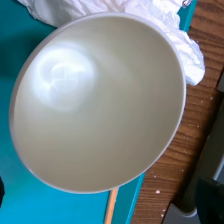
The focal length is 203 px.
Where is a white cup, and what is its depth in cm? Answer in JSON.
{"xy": [99, 106], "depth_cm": 13.1}
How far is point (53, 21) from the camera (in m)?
0.13
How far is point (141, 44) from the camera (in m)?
0.09
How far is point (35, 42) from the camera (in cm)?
14.0
